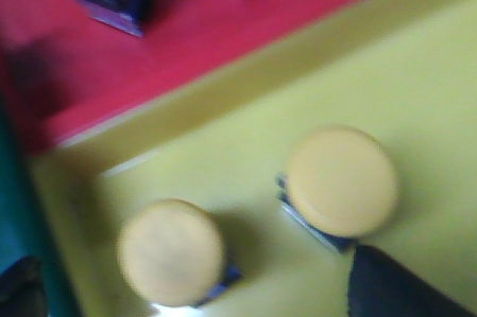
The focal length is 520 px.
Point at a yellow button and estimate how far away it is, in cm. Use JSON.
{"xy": [170, 246], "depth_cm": 18.8}
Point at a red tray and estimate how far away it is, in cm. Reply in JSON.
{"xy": [71, 71], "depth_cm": 29.3}
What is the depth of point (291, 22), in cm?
24.5
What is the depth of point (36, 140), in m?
0.250
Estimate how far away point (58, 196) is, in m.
0.263
